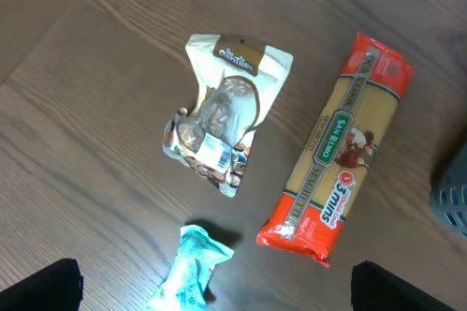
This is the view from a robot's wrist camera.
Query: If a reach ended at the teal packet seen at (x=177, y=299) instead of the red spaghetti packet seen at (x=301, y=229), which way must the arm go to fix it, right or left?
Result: right
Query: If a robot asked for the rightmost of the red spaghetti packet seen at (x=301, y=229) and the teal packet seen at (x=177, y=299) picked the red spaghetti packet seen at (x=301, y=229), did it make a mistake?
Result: no
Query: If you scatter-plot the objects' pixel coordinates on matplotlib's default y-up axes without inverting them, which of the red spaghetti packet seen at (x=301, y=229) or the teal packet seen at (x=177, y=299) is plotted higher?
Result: the teal packet
